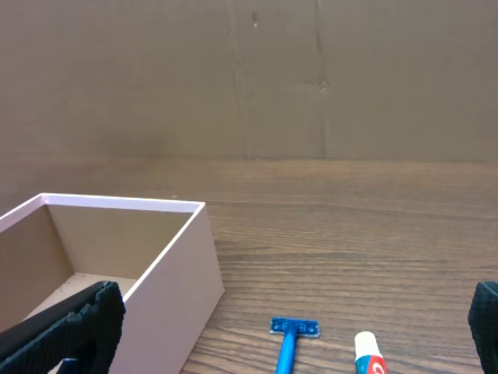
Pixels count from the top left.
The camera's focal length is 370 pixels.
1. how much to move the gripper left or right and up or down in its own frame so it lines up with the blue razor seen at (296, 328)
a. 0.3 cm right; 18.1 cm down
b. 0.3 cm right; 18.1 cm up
a
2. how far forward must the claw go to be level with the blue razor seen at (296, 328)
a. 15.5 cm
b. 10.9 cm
a
